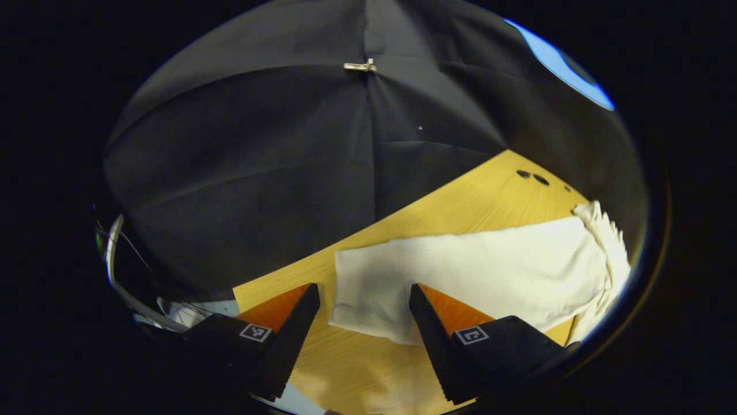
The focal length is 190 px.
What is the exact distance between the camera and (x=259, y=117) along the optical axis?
1.170 ft

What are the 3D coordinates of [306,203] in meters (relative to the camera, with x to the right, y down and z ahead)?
(-0.201, -0.029, 0.570)

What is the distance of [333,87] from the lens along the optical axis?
1.309ft

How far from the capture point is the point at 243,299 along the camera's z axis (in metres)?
0.127

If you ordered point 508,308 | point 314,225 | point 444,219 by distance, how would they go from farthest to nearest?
point 314,225 > point 444,219 > point 508,308

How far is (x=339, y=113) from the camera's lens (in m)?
0.461

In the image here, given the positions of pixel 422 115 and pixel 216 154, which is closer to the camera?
pixel 216 154

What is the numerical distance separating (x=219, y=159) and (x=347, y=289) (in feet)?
1.636

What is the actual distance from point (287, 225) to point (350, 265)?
48.5 cm

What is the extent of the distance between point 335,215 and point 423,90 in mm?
565

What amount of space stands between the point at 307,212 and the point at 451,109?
610mm

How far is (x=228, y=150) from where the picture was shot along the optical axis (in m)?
0.361

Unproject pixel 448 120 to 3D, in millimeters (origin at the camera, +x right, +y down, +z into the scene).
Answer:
(259, -334, 485)

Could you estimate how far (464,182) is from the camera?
0.947 ft

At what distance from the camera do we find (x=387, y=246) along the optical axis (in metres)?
0.180

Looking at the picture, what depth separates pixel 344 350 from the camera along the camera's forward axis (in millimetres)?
107

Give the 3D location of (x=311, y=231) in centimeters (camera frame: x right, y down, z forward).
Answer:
(-20.4, 8.3, 63.4)

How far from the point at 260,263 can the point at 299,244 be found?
0.189 meters

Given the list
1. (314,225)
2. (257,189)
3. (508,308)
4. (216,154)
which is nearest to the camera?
(508,308)

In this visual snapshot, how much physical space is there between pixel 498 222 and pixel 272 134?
0.541 meters

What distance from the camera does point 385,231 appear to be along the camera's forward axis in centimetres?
20.0

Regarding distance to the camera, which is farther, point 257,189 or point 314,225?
point 314,225

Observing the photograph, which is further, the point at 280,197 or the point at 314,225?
the point at 314,225
